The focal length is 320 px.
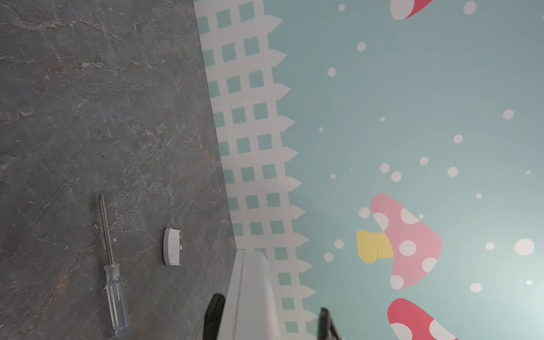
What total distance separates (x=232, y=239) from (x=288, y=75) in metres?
0.338

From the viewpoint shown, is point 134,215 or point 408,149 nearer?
point 134,215

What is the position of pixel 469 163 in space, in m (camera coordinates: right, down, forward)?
(0.359, -0.007, 0.612)

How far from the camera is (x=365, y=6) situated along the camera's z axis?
614 millimetres

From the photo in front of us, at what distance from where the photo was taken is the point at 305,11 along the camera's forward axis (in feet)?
2.087

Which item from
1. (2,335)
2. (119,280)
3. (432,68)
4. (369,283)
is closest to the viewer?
(2,335)

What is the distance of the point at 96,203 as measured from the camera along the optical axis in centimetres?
32.0

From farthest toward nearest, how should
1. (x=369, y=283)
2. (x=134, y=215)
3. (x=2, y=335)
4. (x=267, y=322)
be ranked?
(x=369, y=283) > (x=134, y=215) > (x=2, y=335) > (x=267, y=322)

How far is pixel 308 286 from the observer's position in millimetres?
717

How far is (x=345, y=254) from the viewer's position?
687 millimetres

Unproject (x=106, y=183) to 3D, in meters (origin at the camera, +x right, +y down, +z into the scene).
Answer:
(-0.183, 0.014, 0.337)

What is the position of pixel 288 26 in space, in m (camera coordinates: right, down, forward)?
(0.029, -0.255, 0.646)

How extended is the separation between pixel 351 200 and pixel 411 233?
13.2cm

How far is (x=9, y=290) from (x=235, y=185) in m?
0.514

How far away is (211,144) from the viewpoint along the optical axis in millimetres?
629

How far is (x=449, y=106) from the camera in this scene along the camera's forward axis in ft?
1.991

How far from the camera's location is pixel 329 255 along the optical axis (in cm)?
69.6

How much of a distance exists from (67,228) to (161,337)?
19.8 cm

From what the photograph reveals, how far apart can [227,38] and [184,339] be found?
0.539m

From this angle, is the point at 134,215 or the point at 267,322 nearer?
the point at 267,322

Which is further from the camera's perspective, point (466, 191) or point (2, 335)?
point (466, 191)

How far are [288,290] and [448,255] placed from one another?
33.9cm

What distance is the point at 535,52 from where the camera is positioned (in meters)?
0.571
